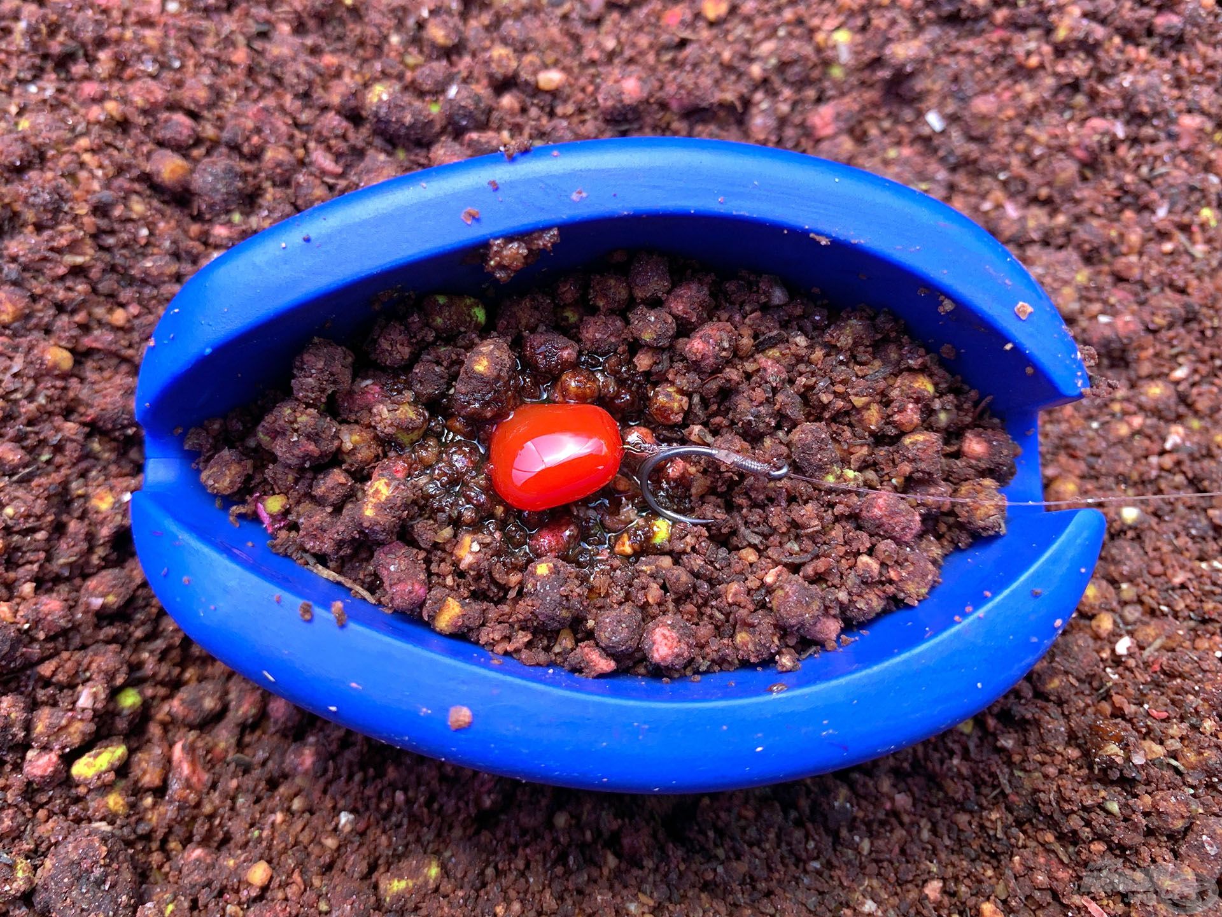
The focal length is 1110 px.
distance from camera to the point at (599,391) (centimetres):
8.0
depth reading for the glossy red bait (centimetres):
7.4
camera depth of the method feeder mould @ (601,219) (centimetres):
7.2
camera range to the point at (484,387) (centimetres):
7.5
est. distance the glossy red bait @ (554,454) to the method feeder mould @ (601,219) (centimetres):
1.6
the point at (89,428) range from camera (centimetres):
8.2
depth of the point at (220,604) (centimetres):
7.2
